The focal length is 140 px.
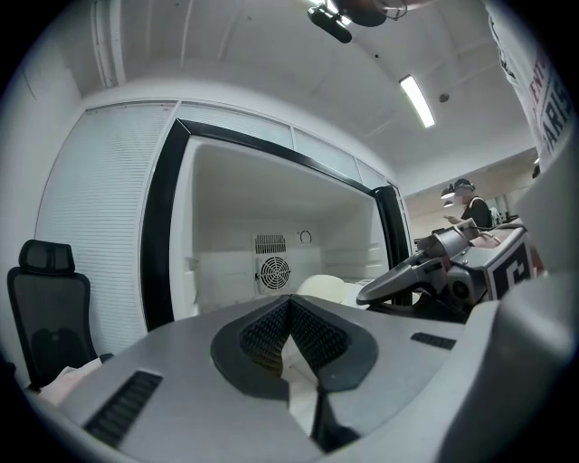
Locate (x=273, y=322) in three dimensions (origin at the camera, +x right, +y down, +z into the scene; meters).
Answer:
(-0.011, 0.064, 0.083)

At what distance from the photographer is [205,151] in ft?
0.348

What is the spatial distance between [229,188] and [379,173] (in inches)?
114.90

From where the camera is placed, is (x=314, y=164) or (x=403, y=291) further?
(x=314, y=164)

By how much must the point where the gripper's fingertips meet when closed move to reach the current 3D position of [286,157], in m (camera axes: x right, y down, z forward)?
(-0.012, -0.140, 0.042)

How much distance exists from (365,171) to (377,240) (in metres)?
2.104

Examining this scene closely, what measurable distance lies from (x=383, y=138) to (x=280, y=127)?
7.942 feet

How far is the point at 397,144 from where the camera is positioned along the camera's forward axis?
7.260ft

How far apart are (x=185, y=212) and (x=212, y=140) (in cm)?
7.2

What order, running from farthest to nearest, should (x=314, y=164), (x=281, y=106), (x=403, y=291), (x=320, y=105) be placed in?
(x=320, y=105) → (x=281, y=106) → (x=314, y=164) → (x=403, y=291)

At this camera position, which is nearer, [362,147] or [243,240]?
[243,240]

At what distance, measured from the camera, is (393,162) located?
2639 millimetres

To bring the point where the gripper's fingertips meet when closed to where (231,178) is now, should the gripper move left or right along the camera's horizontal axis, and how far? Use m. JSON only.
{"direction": "left", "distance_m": 0.078}

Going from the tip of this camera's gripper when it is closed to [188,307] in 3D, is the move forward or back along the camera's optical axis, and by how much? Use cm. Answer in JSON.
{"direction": "back", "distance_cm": 2.8}

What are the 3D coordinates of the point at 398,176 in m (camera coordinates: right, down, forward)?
(2.823, -1.381, 2.863)

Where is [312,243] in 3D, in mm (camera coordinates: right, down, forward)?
(72, 44, 423)

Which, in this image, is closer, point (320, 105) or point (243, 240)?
point (243, 240)

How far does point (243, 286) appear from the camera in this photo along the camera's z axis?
0.926 feet

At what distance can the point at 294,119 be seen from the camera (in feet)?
4.267

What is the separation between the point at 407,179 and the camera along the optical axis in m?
2.697

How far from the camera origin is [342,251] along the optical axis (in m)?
0.364

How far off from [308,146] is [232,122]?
778 mm

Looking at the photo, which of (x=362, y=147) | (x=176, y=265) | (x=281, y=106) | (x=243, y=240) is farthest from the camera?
(x=362, y=147)

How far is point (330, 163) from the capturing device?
142.5cm

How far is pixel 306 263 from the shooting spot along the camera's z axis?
39.3 cm

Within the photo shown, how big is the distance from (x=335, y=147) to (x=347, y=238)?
170.1cm

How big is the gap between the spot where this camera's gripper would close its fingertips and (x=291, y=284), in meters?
0.255
